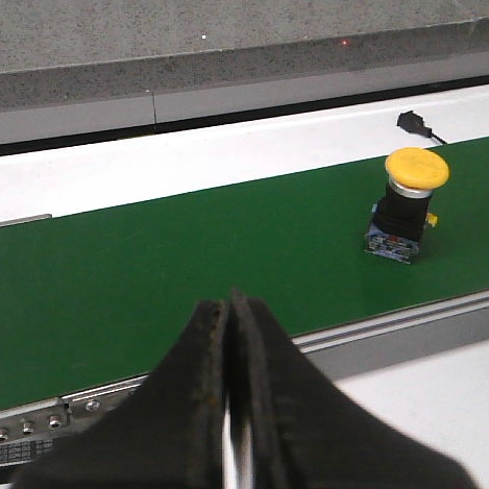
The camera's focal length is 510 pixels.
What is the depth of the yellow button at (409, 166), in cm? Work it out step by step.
Real size ~ 3.7 cm
Endpoints: (386, 162), (448, 174)
Apparent size = sqrt((448 - 386)**2 + (174 - 162)**2) = 63 px
Depth = focal length * real size / apparent size = 510 * 3.7 / 63 = 30.0 cm
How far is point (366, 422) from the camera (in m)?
0.07
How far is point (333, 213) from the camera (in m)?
0.40
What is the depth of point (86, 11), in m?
0.59
